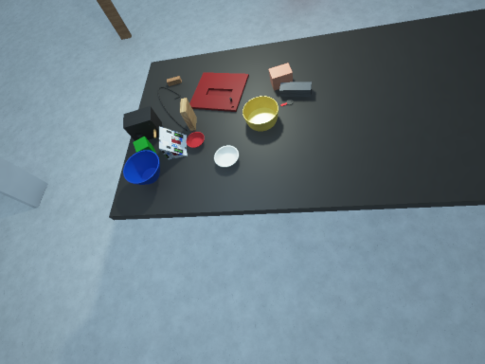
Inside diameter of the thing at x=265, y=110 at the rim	11.1 centimeters
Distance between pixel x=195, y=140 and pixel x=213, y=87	23.5 centimeters
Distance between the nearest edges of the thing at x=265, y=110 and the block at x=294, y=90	5.3 centimeters
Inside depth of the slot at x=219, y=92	0.8 centimeters
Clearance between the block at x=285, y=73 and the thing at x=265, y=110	7.4 centimeters
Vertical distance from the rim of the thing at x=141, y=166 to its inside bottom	5.9 centimeters
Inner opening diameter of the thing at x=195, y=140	6.0 centimeters
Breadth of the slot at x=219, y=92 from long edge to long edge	3.3 centimeters
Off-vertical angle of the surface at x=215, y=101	90°
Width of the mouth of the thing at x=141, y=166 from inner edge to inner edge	11.3 centimeters
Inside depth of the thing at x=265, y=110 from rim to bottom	4.5 centimeters
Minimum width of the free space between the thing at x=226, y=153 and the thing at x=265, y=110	8.8 centimeters
